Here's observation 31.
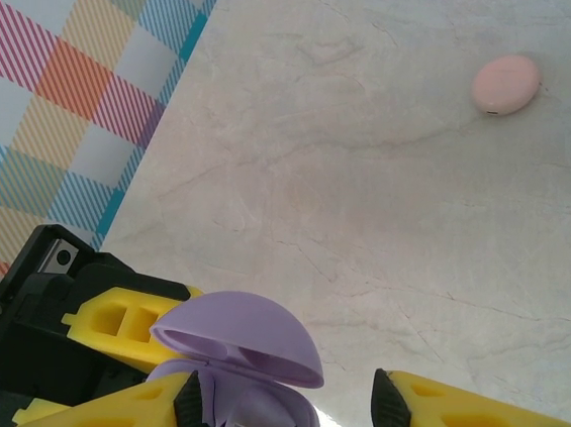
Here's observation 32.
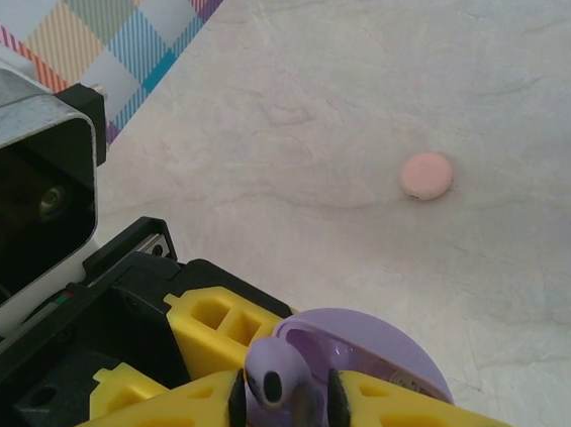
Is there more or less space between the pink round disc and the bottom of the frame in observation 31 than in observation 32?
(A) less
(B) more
B
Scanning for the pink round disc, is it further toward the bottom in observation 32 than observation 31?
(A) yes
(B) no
A
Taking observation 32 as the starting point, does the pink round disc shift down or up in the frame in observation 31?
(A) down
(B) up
B
